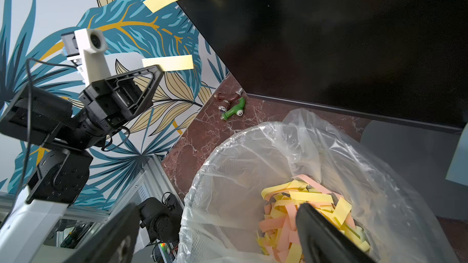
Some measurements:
Operator: The yellow sticky note seen at 167,63 sideways from the fingers: how far, in millimeters?
Robot: 75 to the left
Operator: The monitor seen at 321,27: still ahead of the fingertips after they advance 200 millimetres in the direction they face?
Robot: No.
Operator: For the next grasp on the monitor seen at 321,27, shift left or shift right?
Robot: right
Operator: Q: how far are the fingertips from the plastic-lined bin seen at 201,174, in millimeters?
Robot: 157
Operator: How far should the end effector advance along its axis to be level with the yellow sticky note seen at 167,63, in millimeters?
Robot: 194
